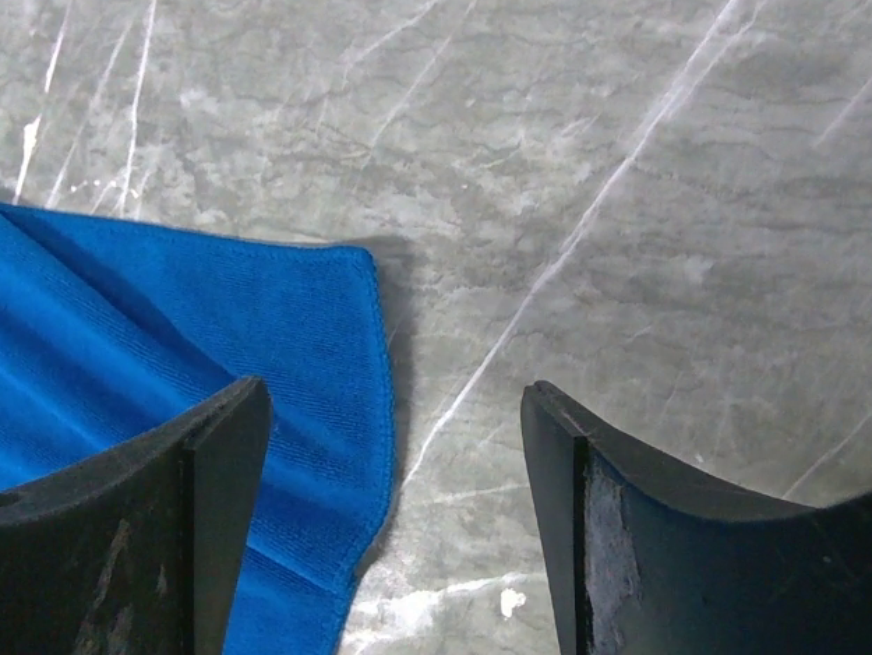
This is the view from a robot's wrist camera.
left/right distance from the fingertips to the blue towel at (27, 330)
Report lengths in cm. Format: JSON Positive means right.
Answer: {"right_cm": -16.4}
How far does the hand need to go straight ahead to be even with the blue towel (cm)? Format: JSON
Answer: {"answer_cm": 8.0}
